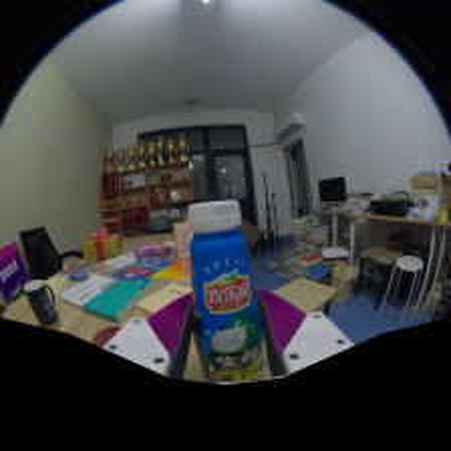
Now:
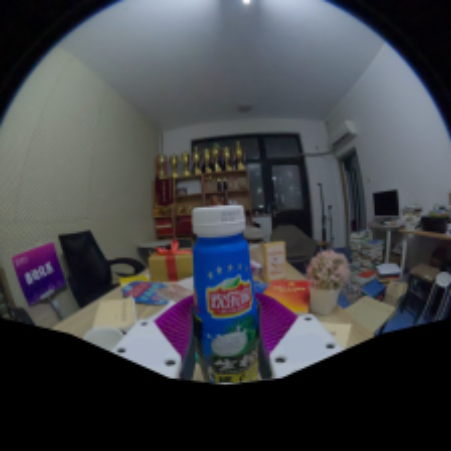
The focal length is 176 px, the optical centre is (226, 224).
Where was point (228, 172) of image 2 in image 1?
[171, 164]
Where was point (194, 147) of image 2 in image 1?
[140, 141]
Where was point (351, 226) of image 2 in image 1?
[298, 213]
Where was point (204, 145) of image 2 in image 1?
[150, 139]
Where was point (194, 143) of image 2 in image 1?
[140, 137]
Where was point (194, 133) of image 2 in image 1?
[141, 127]
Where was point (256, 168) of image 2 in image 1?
[200, 159]
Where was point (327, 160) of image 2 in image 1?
[272, 150]
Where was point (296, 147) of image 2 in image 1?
[242, 139]
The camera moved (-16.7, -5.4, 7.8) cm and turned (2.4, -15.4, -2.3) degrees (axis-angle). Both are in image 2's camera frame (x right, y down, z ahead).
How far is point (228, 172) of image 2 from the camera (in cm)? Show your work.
In image 1: (171, 164)
Lens distortion: too large to triangulate
Depth ~ 314.1 cm
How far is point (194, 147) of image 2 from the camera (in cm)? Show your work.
In image 1: (140, 141)
Lens distortion: too large to triangulate
Depth ~ 337.7 cm
